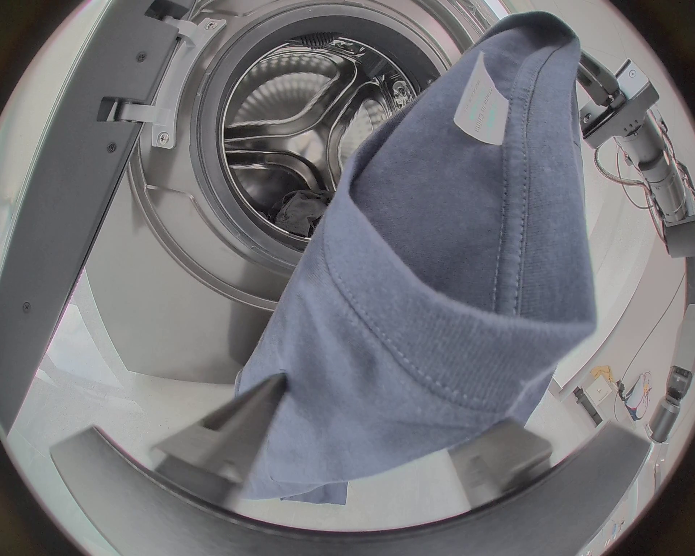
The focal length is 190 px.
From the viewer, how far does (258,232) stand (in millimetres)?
188

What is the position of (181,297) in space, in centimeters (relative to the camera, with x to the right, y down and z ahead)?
(-19.8, 2.4, 17.8)

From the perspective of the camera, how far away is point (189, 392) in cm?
25.7

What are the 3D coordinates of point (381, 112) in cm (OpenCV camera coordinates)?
(8.7, -42.8, 38.7)

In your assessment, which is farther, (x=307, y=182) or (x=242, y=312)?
(x=307, y=182)

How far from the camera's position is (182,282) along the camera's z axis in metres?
0.170

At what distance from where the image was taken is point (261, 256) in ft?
0.660

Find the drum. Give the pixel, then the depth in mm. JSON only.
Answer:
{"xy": [289, 122], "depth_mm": 328}

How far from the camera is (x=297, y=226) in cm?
27.5

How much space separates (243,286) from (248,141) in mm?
341

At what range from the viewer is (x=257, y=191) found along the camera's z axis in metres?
0.408

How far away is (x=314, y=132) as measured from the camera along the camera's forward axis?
1.163 ft

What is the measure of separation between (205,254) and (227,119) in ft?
1.159

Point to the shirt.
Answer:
[449,275]

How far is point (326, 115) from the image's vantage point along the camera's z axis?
0.342m

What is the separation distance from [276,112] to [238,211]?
33.0 centimetres

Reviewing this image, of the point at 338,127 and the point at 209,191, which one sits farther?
the point at 338,127

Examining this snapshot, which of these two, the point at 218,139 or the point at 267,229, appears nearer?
the point at 218,139

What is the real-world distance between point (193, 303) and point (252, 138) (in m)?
0.363
